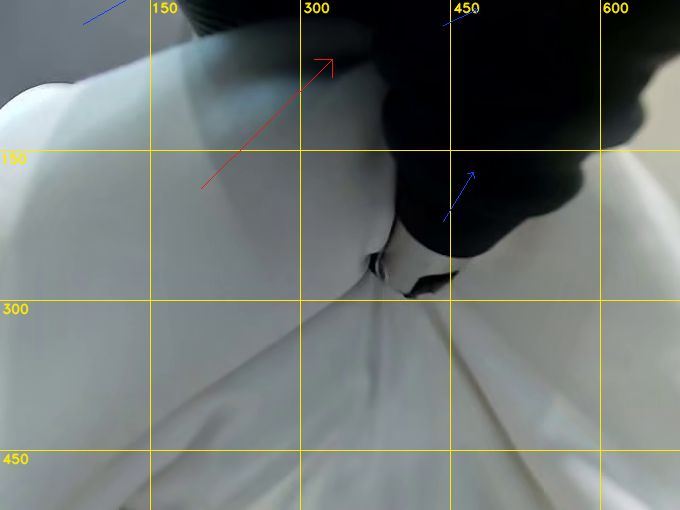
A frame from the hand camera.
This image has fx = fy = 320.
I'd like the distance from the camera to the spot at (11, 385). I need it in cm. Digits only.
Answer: 10.5
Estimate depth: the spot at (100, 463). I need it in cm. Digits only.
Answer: 9.7
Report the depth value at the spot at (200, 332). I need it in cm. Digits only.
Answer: 11.3
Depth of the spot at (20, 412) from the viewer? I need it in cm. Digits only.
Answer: 11.3
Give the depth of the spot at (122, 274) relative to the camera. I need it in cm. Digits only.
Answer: 11.6
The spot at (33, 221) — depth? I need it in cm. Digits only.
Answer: 10.0
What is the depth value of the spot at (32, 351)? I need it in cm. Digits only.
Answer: 8.3
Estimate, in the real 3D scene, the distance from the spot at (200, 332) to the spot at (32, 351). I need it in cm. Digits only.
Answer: 4.2
